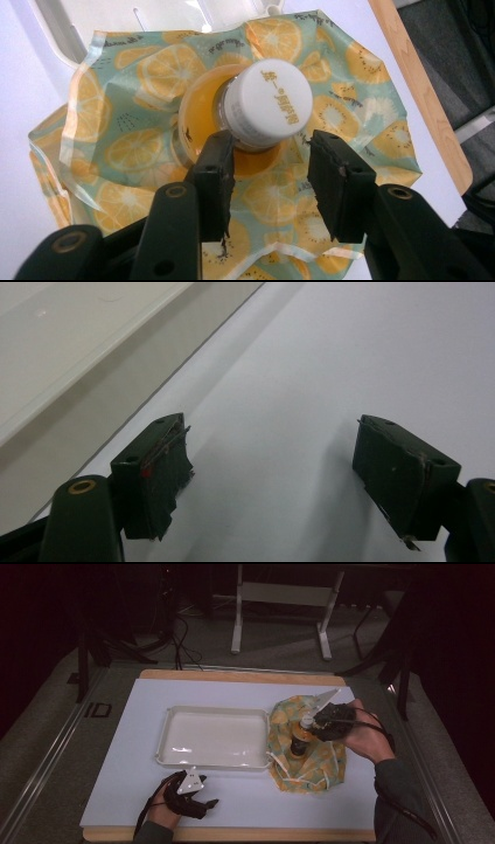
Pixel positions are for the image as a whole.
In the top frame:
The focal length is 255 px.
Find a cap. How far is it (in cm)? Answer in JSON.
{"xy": [268, 101], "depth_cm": 7.8}
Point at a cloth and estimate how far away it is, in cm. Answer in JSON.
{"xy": [127, 152], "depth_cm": 21.1}
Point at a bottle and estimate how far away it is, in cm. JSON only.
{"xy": [198, 110], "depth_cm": 11.6}
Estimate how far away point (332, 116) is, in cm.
21.5
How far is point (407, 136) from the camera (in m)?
0.210
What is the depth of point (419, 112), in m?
0.338
